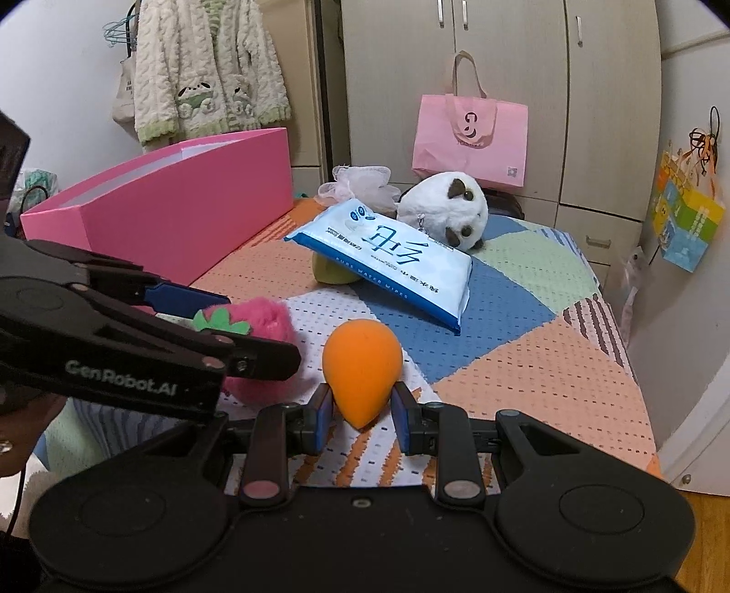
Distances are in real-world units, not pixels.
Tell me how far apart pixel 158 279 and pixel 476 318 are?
203 mm

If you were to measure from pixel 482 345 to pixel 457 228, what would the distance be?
11.9 centimetres

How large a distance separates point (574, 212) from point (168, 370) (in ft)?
3.863

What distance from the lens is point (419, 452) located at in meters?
0.097

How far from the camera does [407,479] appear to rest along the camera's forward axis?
0.439 ft

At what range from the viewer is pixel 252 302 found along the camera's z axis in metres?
0.178

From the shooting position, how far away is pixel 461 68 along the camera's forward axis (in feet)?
2.554

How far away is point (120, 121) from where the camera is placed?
1.031 meters

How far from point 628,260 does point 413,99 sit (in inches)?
34.54

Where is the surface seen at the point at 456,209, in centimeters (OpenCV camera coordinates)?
(8.0, -8.9, 26.7)

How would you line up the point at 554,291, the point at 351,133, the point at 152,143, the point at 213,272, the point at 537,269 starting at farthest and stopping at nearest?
1. the point at 351,133
2. the point at 152,143
3. the point at 213,272
4. the point at 537,269
5. the point at 554,291

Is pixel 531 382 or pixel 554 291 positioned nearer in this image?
pixel 531 382

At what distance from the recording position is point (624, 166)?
0.757 meters

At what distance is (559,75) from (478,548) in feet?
3.728

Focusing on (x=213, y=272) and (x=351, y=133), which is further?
(x=351, y=133)

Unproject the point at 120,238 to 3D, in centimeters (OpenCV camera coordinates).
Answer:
(-17.3, -5.6, 19.7)

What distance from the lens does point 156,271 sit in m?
0.240

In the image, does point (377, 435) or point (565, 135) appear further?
point (565, 135)

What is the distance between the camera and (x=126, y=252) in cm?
20.6

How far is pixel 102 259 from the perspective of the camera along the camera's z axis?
0.154m

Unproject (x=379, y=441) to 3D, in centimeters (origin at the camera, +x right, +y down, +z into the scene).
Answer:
(0.9, 5.6, 14.5)

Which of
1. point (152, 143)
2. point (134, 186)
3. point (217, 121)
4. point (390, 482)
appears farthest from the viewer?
point (217, 121)

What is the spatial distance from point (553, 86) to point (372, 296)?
38.75 inches
